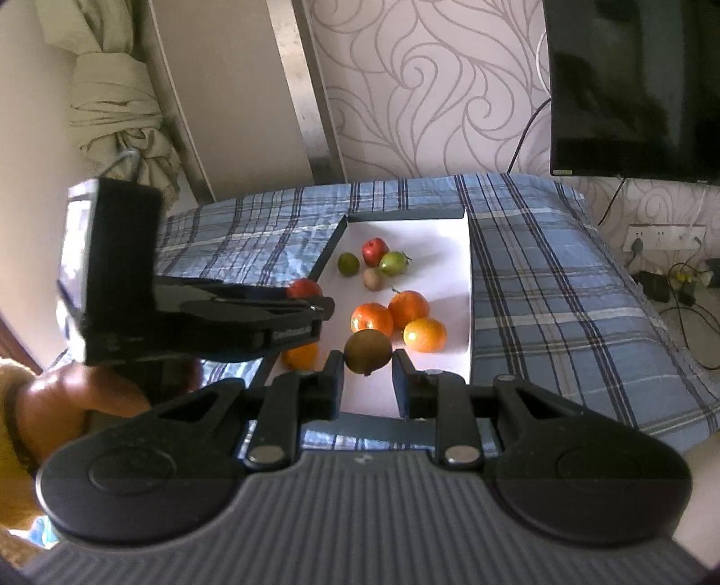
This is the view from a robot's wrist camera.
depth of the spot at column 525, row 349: 27.6 centimetres.
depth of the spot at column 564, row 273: 34.9 centimetres.
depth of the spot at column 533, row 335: 28.7 centimetres.
